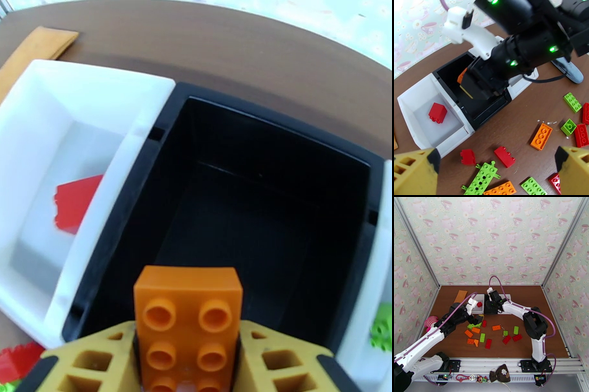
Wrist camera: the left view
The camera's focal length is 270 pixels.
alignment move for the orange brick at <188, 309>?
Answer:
left by 0.4 cm, then up by 2.4 cm
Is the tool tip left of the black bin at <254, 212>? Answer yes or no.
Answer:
yes
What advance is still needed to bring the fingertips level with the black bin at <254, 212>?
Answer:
10.4 cm
